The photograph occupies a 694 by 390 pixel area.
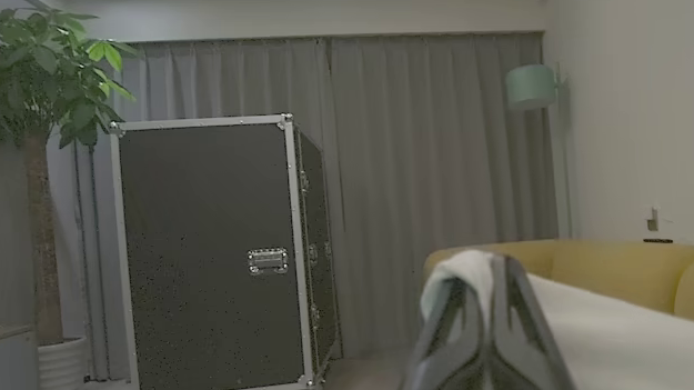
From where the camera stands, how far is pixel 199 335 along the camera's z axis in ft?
7.814

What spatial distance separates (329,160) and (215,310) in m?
1.387

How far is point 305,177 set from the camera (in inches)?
101.88

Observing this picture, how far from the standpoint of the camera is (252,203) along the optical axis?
7.874 ft

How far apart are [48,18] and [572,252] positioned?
270.1cm

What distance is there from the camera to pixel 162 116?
11.872ft

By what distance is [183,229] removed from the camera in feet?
7.919

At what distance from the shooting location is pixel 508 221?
338.5 centimetres

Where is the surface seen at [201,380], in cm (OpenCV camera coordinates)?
(-58.2, 76.3, 237.2)

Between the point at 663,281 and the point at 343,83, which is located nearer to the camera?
the point at 663,281

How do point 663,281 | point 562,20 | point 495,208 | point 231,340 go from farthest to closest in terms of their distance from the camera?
point 495,208 > point 562,20 > point 231,340 > point 663,281

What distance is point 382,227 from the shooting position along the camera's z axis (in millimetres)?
3451

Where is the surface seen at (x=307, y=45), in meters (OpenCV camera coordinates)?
(-0.227, -0.925, 3.579)

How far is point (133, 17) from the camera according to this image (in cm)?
365.9

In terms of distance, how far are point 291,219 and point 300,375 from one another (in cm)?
65.3

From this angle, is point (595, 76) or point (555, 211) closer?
point (595, 76)

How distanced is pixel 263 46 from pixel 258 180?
147.3 centimetres

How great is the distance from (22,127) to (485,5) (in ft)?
8.450

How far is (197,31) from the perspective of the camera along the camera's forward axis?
361.1cm

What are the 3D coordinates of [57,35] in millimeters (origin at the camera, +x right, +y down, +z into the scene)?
(-1343, -753, 2985)

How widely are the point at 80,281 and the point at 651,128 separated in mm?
3123

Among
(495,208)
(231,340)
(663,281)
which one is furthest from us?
(495,208)

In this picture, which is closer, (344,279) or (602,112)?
(602,112)
